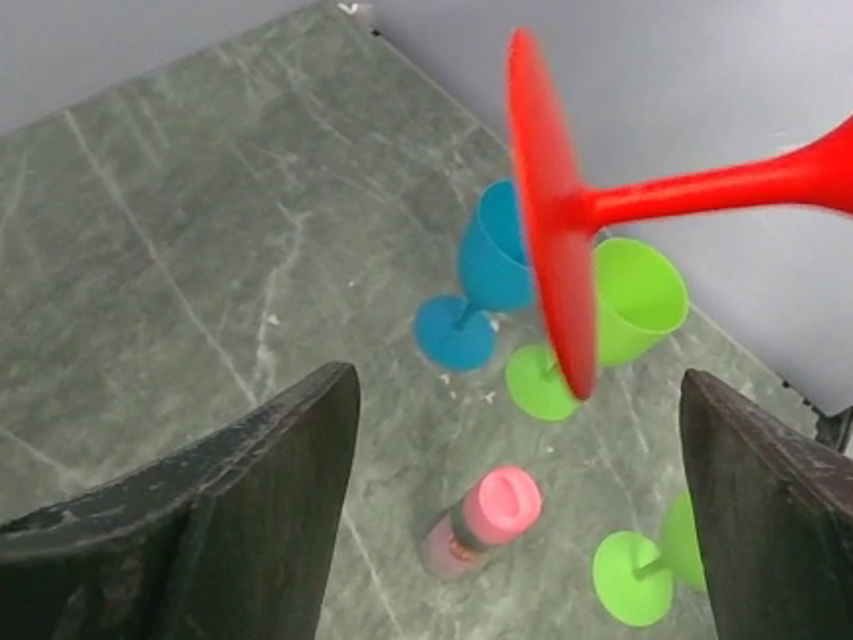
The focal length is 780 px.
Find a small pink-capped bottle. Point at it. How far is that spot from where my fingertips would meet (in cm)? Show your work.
Where the fingertips would meet: at (531, 382), depth ≈ 14.9 cm
Small pink-capped bottle: at (501, 506), depth ≈ 47.2 cm
Forward = object depth − fingertip depth = 47.2 − 14.9 = 32.3 cm
Right of the fingertips ≈ -1.5 cm
Down from the fingertips ≈ 11.6 cm
Distance = √(forward² + right² + down²) = √(32.3² + (-1.5)² + 11.6²) = 34.4 cm
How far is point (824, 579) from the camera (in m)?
0.075
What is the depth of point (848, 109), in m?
0.678
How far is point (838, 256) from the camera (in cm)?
76.3
